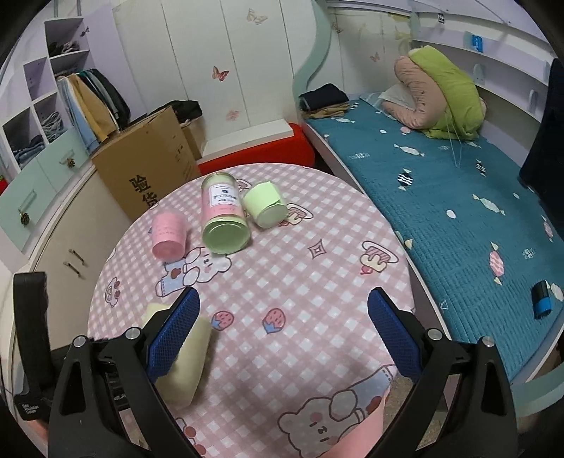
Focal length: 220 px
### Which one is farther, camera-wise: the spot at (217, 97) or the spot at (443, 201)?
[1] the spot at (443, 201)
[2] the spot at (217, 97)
2

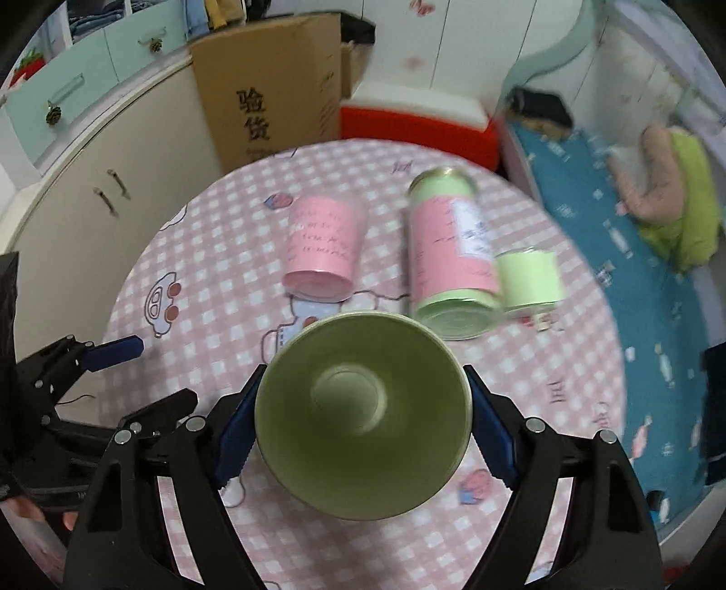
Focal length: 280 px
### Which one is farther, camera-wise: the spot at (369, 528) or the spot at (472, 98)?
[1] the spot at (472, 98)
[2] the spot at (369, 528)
1

